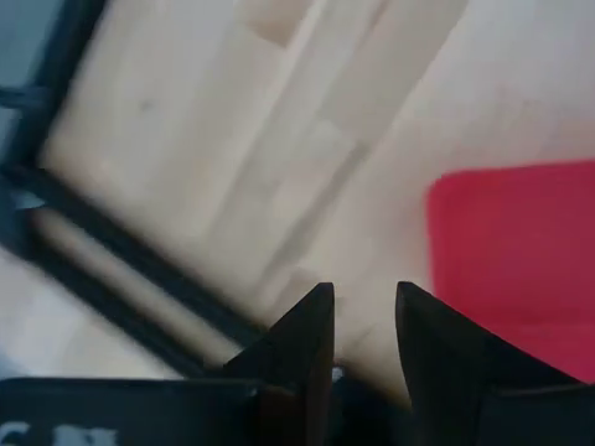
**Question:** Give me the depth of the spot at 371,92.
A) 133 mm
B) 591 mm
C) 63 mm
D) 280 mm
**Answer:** D

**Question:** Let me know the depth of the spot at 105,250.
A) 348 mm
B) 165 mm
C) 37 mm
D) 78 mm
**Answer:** A

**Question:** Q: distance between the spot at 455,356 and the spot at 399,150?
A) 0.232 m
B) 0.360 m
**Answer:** A

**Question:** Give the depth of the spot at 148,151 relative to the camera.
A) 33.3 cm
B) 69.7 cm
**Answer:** A

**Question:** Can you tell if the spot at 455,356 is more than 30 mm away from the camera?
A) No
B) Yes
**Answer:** B

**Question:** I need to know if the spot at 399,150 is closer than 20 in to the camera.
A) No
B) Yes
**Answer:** B

